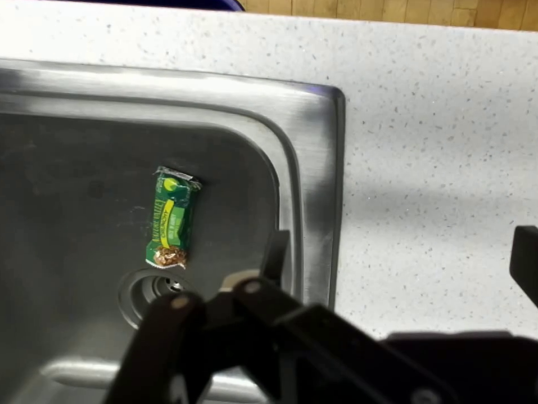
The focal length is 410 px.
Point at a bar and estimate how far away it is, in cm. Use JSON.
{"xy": [172, 218], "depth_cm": 45.5}
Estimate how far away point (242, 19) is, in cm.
26.8
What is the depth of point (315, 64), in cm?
27.7
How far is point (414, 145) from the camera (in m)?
0.30
